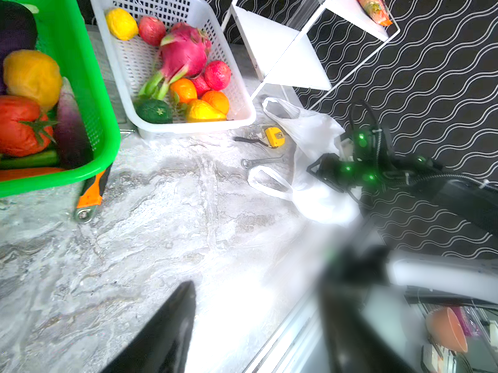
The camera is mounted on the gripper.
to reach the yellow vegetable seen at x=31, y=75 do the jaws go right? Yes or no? no
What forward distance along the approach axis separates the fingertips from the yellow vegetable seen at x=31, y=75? 265 millimeters
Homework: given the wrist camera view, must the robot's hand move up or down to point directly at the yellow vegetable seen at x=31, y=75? up
